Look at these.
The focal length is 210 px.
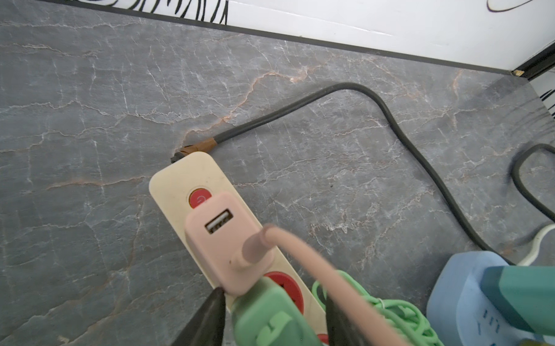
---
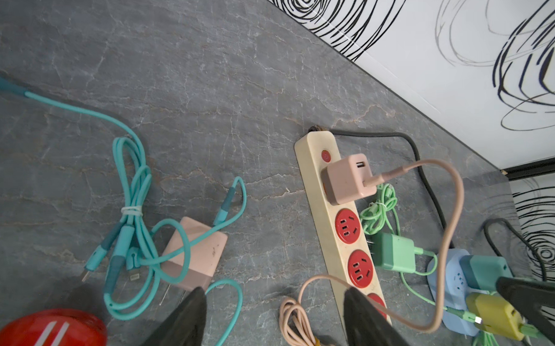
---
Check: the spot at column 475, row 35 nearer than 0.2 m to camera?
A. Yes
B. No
B
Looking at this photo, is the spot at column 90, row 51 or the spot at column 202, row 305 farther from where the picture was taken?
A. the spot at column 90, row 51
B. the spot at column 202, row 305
A
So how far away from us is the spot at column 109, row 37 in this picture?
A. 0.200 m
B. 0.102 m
A
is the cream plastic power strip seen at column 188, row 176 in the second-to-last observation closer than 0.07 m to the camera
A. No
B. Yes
A
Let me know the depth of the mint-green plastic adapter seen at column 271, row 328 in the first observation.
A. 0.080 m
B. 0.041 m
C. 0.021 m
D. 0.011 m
A
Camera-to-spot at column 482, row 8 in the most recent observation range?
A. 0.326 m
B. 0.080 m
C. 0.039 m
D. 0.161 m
A
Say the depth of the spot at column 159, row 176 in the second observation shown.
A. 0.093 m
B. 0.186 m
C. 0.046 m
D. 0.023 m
B
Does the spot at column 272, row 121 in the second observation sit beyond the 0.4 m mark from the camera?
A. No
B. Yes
A
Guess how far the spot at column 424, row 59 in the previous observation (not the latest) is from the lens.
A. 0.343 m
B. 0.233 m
A
